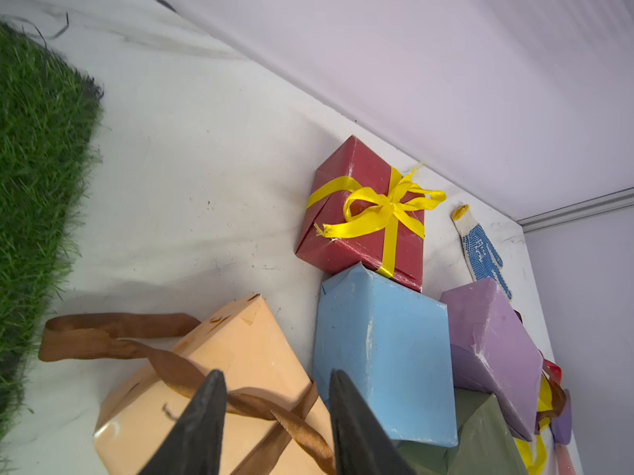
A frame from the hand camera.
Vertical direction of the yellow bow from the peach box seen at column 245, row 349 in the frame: up
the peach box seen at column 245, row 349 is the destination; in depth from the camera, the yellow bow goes closer
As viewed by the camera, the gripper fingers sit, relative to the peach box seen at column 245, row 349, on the right.
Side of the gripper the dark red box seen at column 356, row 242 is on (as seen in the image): right
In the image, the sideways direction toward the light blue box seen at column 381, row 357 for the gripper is right.
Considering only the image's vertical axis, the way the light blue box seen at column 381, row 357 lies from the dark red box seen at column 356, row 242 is down.
